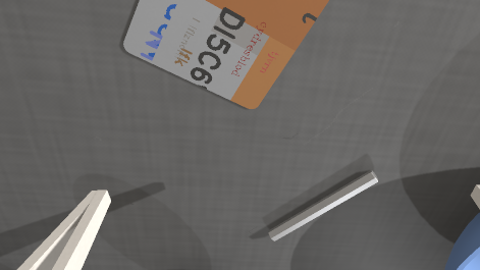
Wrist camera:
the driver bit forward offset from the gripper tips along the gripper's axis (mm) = 41
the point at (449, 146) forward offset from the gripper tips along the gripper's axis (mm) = 48
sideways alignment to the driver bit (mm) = 22 to the right
